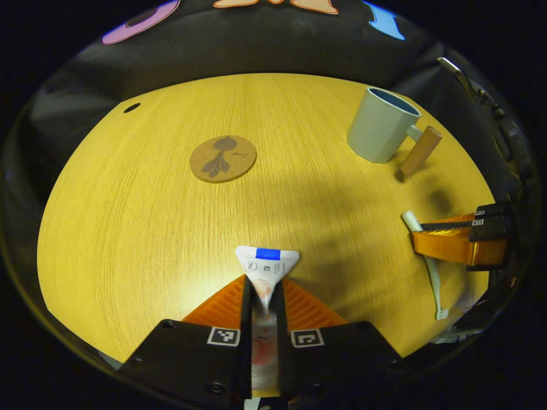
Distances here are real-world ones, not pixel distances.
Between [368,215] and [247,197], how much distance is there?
0.13 m

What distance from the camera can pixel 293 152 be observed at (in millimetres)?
226

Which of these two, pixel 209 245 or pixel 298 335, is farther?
pixel 209 245

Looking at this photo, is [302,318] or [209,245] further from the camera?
[209,245]

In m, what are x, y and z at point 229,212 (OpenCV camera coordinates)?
(-0.044, 0.009, 0.177)

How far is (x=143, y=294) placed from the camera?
4.90 inches

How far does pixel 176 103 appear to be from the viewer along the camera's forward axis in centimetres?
30.4

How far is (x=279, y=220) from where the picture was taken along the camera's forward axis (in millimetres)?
175

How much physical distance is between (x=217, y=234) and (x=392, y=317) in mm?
208

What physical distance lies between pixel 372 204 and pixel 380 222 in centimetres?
2.6

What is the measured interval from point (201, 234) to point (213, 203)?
39mm

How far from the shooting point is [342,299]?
5.40 inches

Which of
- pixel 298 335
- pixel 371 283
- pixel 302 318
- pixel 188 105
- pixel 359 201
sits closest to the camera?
pixel 298 335

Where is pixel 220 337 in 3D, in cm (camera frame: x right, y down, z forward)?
(-2.3, 6.8, 5.9)

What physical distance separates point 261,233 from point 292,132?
0.18 m

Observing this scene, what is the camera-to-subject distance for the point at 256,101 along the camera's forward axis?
303 millimetres

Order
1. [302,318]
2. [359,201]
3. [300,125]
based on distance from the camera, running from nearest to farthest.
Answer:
[302,318] → [359,201] → [300,125]

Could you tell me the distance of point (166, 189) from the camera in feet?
0.61

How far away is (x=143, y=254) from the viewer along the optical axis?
0.15 metres

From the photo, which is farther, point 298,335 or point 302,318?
point 302,318

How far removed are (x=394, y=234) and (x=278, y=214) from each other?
0.14m

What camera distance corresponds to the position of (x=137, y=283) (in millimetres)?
129

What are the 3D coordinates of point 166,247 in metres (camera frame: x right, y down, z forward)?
(-0.106, 0.047, 0.153)
